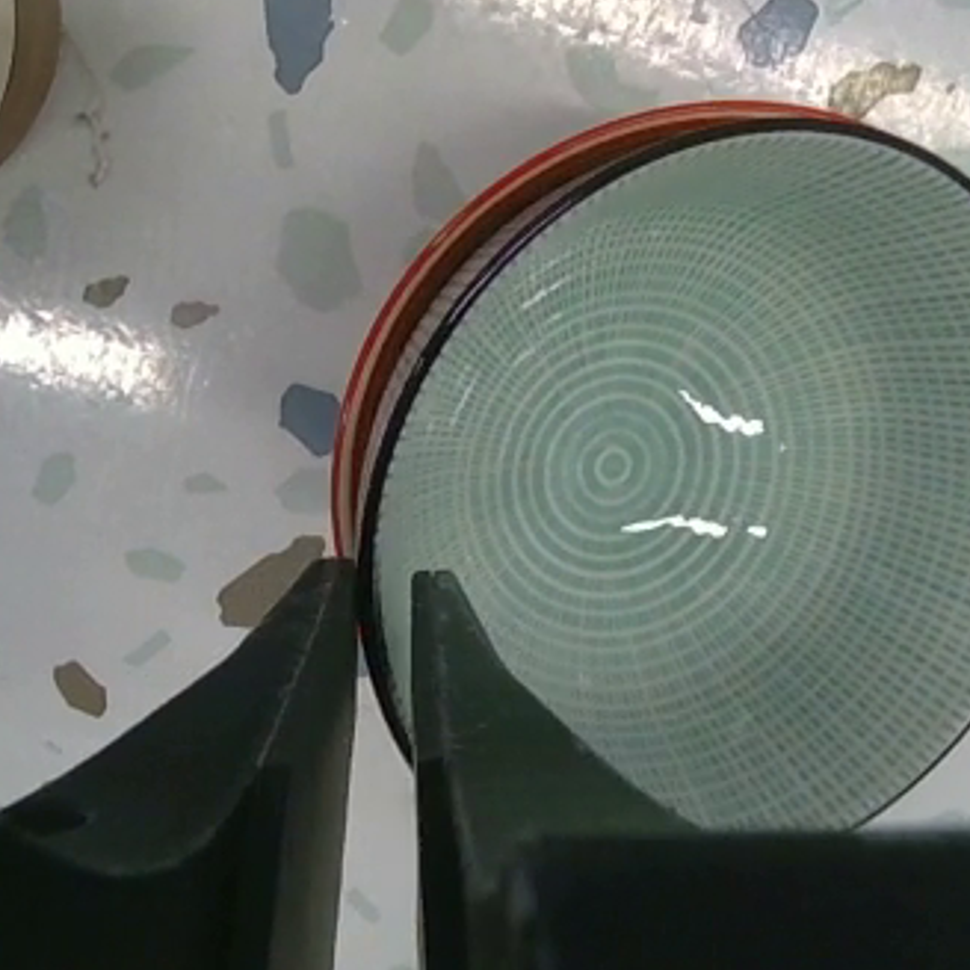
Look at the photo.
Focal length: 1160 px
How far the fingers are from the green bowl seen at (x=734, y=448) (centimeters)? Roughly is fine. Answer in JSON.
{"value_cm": 7}

